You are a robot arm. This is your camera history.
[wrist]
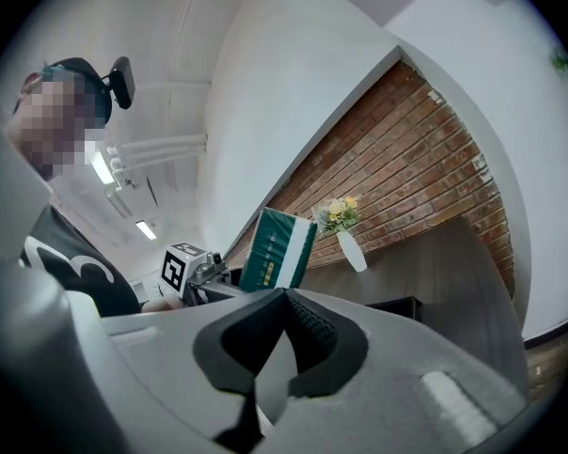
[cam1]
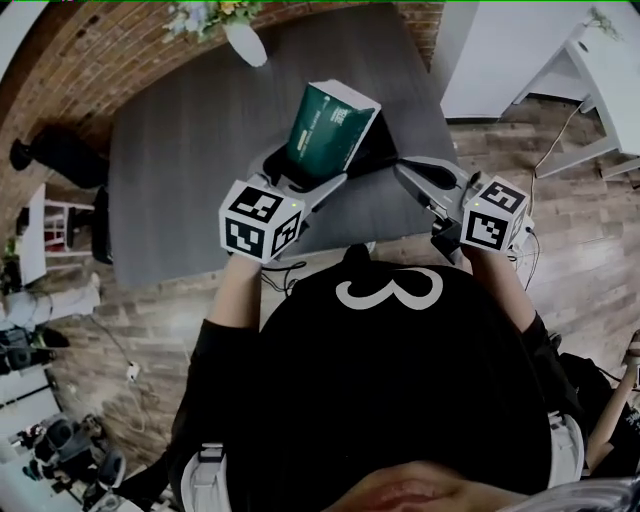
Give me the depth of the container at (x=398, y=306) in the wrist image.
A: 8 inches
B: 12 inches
A
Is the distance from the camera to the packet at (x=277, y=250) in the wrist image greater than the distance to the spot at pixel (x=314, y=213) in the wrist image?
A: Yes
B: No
B
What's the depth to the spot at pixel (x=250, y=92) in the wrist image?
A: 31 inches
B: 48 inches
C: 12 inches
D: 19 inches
A
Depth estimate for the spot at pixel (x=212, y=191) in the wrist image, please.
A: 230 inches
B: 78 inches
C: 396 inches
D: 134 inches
B
